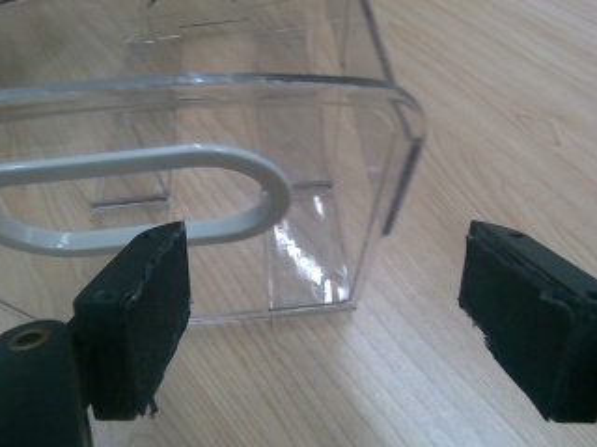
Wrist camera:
Q: Need depth of the point at column 430, row 144 from the camera.
A: 26 centimetres.
Q: Find the depth of the point at column 405, row 43.
A: 31 centimetres.
Q: Is the point at column 321, row 390 at a shallower depth than the point at column 568, row 401?
A: No.
Q: the point at column 4, row 34 or the point at column 592, row 135 nearer to camera
A: The point at column 592, row 135.
Q: How long would a straight line from the point at column 568, row 401 to the point at column 321, row 390 be?
A: 13 centimetres.
Q: Please report the distance between the lens and the point at column 467, row 82.
A: 28 centimetres.
Q: how far away is the point at column 467, row 82 from the point at column 592, row 135
A: 8 centimetres.
